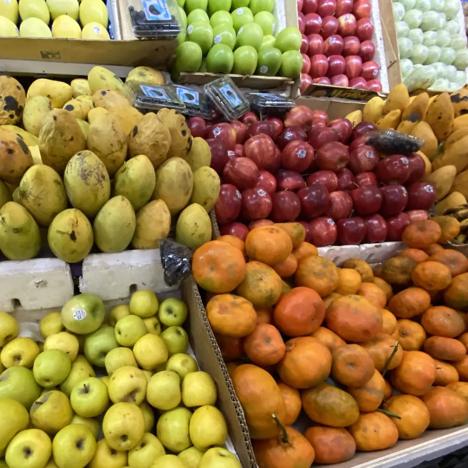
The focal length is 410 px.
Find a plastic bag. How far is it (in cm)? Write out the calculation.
Location: (175, 261)
Edge pixels: (172, 239), (177, 283)
Span in the image = sqrt((177 - 172)^2 + (283 - 239)^2) = 44 px
Physical span ≈ 8.5 cm
Depth = focal length * physical span / span in the image = 410 * 8.5 / 44 = 79.2 cm
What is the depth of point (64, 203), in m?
0.754
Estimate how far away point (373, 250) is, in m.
1.068
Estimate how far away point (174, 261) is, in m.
0.776
